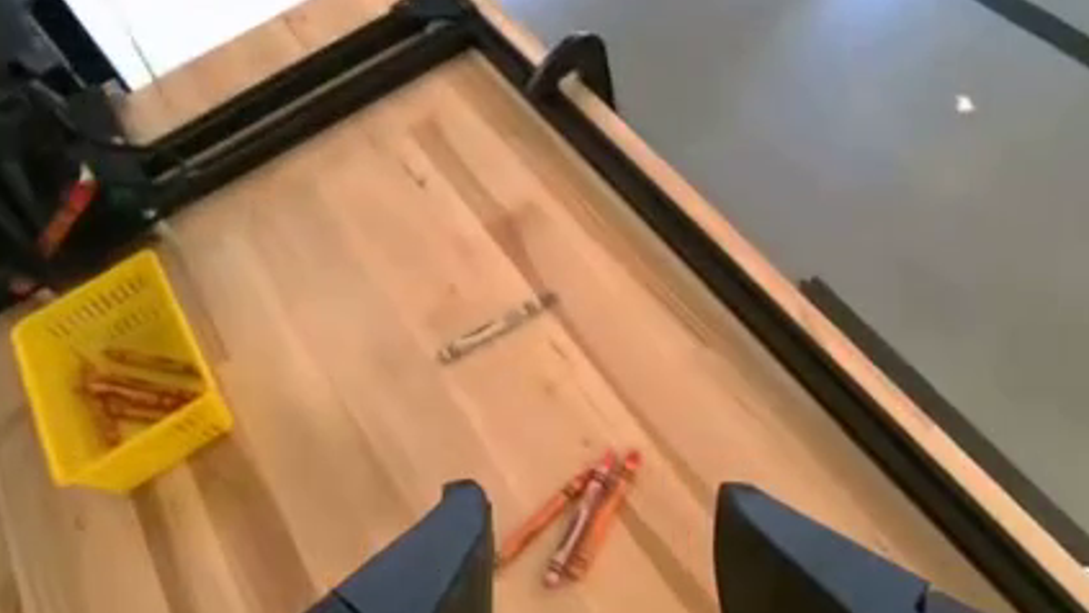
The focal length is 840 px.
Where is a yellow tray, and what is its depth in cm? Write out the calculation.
Pixel: (119, 310)
Edge pixels: (33, 419), (195, 341)
Span in the image = sqrt((195 - 33)^2 + (419 - 341)^2) = 180 px
Real span ≈ 12.1 cm
Distance = focal length * real span / span in the image = 840 * 12.1 / 180 = 56.5 cm
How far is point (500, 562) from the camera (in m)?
0.49
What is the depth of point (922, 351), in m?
1.48
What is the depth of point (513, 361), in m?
0.57
